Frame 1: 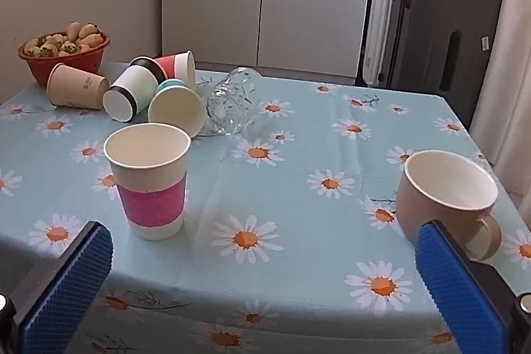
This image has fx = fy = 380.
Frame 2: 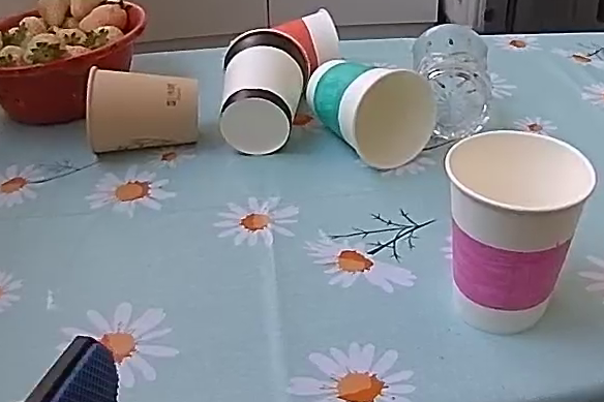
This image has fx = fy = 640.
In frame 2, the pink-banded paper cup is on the right.
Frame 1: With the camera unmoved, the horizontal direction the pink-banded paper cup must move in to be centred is right.
